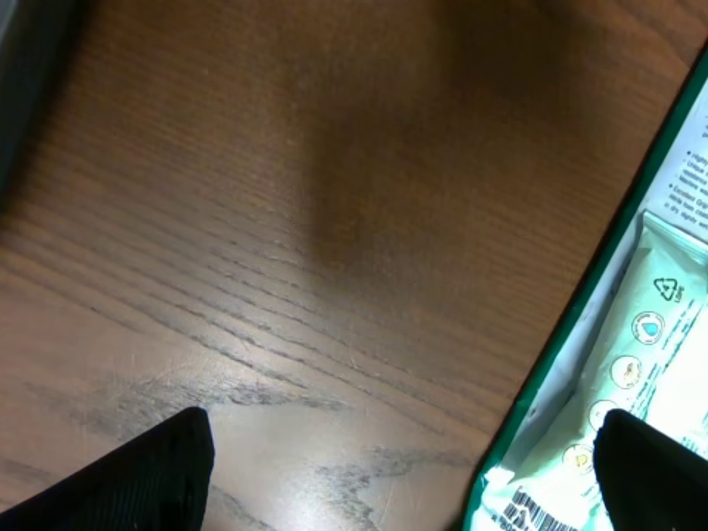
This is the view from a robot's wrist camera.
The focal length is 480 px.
**Question:** Please estimate how far the white sachet at (692, 354) lies from the green package at (618, 266). Give it in cm.
**Answer:** 4

**Question:** Q: distance between point (136, 241) and point (595, 429) (cm)?
**Answer:** 19

**Question:** Need depth of the green package at (618, 266) from the camera. Give it in cm.
**Answer:** 19

**Question:** Please report how much more distance separates the camera from point (30, 452) than from the white sachet at (692, 354). Give it in cm.
**Answer:** 3

**Question:** Report the depth value at point (693, 115). Give it in cm.
**Answer:** 18

**Question:** What is the depth value of point (537, 503) (cm)?
**Answer:** 20

**Question:** Is point (595, 429) at less than 28 centimeters from the camera? Answer yes or no.
**Answer:** yes

